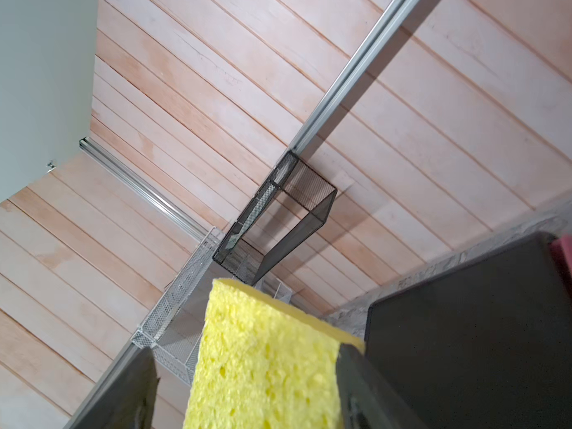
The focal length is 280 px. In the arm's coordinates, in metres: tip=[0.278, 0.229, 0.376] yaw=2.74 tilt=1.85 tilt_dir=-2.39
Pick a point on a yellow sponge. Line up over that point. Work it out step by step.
Yellow sponge: pixel (264, 368)
Spot straight below the gripper: (313, 411)
Offset right in the picture ≈ -0.007 m
Offset up in the picture ≈ 0.021 m
Picture right, in the arm's axes = (cos(yaw), sin(yaw)) = (cos(2.74), sin(2.74)) = (-0.920, 0.391)
Picture up, in the arm's axes = (-sin(yaw), cos(yaw)) = (-0.391, -0.920)
Move = offset right × picture right + offset up × picture up = -0.007 × (-0.920, 0.391) + 0.021 × (-0.391, -0.920) = (-0.002, -0.022) m
New position = tip + move = (0.278, 0.229) + (-0.002, -0.022) = (0.276, 0.207) m
Length of the move = √((-0.002)² + (-0.022)²) = 0.022 m
Lined up to begin with (within 0.02 m)? 0.022 ≥ 0.02, so no
